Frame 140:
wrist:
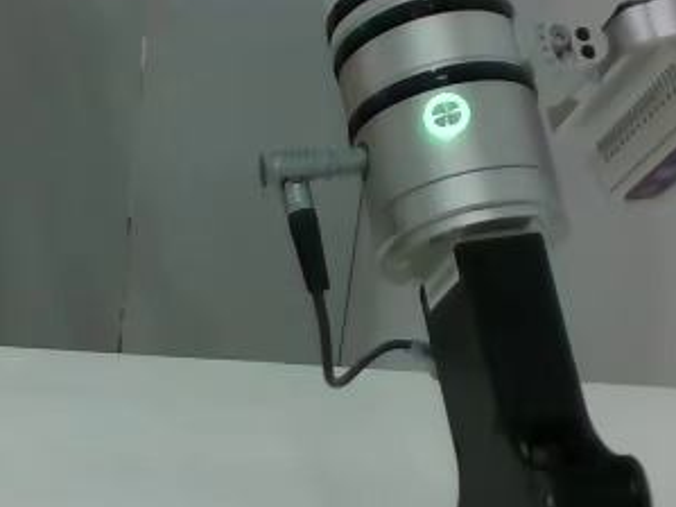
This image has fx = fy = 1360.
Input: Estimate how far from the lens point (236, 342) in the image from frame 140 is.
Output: Somewhere near 191.0cm.
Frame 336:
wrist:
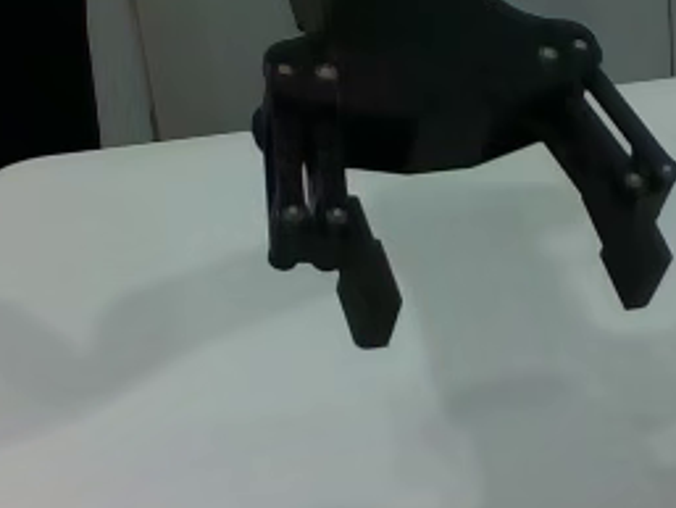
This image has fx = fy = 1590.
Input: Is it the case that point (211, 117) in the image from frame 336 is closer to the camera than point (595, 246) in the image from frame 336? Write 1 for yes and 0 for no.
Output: 0
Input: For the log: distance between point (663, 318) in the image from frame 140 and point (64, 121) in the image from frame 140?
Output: It comes to 92.8cm.
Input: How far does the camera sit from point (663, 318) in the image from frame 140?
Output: Roughly 110.6cm.
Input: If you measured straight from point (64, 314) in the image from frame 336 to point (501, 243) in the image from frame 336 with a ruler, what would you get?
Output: Approximately 17.6cm.
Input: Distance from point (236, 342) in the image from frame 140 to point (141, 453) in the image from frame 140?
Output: About 124.3cm.
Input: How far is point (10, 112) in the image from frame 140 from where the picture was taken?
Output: The depth is 175.2cm.
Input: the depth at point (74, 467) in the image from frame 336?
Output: The camera is 52.3cm from point (74, 467) in the image from frame 336.
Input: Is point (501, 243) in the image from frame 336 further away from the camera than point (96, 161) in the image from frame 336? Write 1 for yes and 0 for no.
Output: 0
